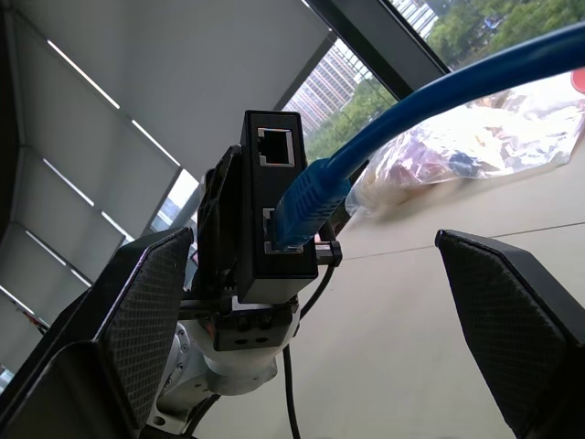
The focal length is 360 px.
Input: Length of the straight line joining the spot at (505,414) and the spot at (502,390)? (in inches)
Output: 0.2 inches
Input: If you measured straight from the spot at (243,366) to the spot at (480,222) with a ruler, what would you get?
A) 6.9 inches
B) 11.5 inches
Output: B
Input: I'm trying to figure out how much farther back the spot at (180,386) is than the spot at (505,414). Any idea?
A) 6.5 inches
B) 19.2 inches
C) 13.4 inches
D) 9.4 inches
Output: A
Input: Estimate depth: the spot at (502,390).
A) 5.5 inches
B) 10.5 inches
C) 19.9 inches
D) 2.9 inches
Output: D
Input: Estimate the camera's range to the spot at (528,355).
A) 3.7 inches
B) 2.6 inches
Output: B
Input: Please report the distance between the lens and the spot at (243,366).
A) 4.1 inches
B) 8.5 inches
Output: B
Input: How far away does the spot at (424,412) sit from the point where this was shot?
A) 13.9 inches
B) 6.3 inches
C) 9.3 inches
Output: C
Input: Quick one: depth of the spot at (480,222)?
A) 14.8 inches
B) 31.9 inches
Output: A
